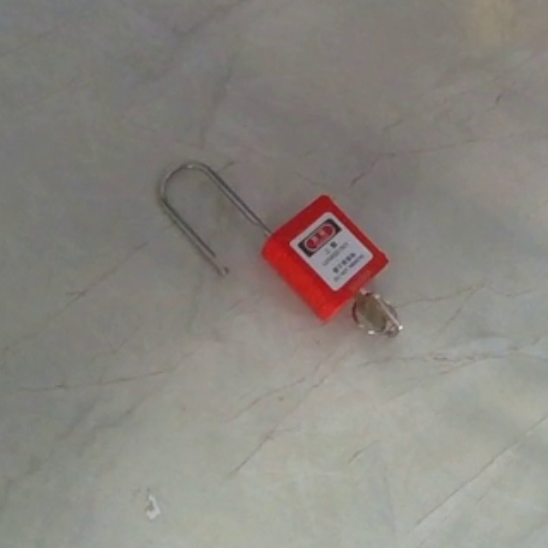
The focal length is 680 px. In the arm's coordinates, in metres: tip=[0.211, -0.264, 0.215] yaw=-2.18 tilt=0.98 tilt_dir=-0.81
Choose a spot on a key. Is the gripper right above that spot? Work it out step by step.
Key: pixel (375, 314)
Where the gripper would land: (161, 540)
Gap right in the image ≈ 0.088 m
Gap up in the image ≈ 0.097 m
Image right, in the arm's axes = (cos(yaw), sin(yaw)) = (cos(-2.18), sin(-2.18)) = (-0.572, -0.820)
Image up, in the arm's axes = (-sin(yaw), cos(yaw)) = (0.820, -0.572)
Move = gap right · image right + gap up · image up = 0.088 · (-0.572, -0.820) + 0.097 · (0.820, -0.572) = (0.029, -0.128) m
Target = tip + move = (0.211, -0.264) + (0.029, -0.128) = (0.240, -0.392) m
Distance to move = √(0.029² + (-0.128)²) = 0.131 m
Lined up (within 0.02 m)? 0.131 ≥ 0.02, so no
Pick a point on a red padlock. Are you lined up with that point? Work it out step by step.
Red padlock: pixel (314, 278)
Where the gripper would land: (161, 540)
Gap right in the image ≈ 0.054 m
Gap up in the image ≈ 0.106 m
Image right, in the arm's axes = (cos(yaw), sin(yaw)) = (cos(-2.18), sin(-2.18)) = (-0.572, -0.820)
Image up, in the arm's axes = (-sin(yaw), cos(yaw)) = (0.820, -0.572)
Move = gap right · image right + gap up · image up = 0.054 · (-0.572, -0.820) + 0.106 · (0.820, -0.572) = (0.056, -0.105) m
Target = tip + move = (0.211, -0.264) + (0.056, -0.105) = (0.267, -0.369) m
Distance to move = √(0.056² + (-0.105)²) = 0.119 m
Lined up (within 0.02 m)? 0.119 ≥ 0.02, so no
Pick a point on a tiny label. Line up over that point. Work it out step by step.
Tiny label: pixel (334, 250)
Where the gripper would land: (161, 540)
Gap right in the image ≈ 0.064 m
Gap up in the image ≈ 0.120 m
Image right, in the arm's axes = (cos(yaw), sin(yaw)) = (cos(-2.18), sin(-2.18)) = (-0.572, -0.820)
Image up, in the arm's axes = (-sin(yaw), cos(yaw)) = (0.820, -0.572)
Move = gap right · image right + gap up · image up = 0.064 · (-0.572, -0.820) + 0.120 · (0.820, -0.572) = (0.062, -0.121) m
Target = tip + move = (0.211, -0.264) + (0.062, -0.121) = (0.273, -0.385) m
Distance to move = √(0.062² + (-0.121)²) = 0.136 m
Lined up already (within 0.02 m)? 0.136 ≥ 0.02, so no
